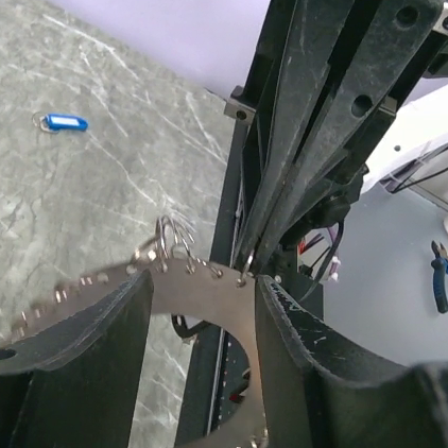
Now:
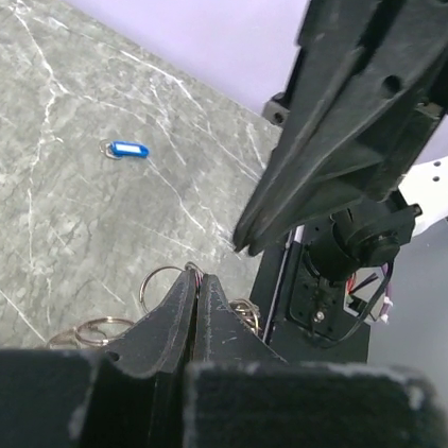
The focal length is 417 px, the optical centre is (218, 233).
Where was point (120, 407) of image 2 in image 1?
on the gripper
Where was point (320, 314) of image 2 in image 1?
[277, 278]
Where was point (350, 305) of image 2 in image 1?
[300, 267]
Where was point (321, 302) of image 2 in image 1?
[277, 266]
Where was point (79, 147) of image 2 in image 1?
[9, 121]
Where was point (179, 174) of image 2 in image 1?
[123, 147]
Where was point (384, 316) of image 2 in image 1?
[334, 275]
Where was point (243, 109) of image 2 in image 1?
[180, 78]
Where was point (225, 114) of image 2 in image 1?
[163, 83]
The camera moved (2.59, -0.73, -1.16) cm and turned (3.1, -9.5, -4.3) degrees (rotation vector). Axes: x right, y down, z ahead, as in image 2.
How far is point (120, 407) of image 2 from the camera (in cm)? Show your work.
Match in image 1: it moves with the camera, so can't triangulate
Depth by eye ≈ 4.6 cm
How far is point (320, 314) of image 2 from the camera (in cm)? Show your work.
Match in image 1: (277, 278)
Lens distortion: small
With the camera's turn undone = (277, 278) rotated by (-3.1, 9.5, 4.3) degrees = (346, 310)
Parallax in x = 346 − 320 = 26 px
Pixels from centre = 346 − 218 = 128 px
Depth = (focal length × move right − pixels from centre × move ahead) ÷ parallax = (417 × 2.59 − 128 × (-1.16)) ÷ 26 = (1080.03 − (-148.48)) ÷ 26 = 1228.51 ÷ 26 = 47.3 cm
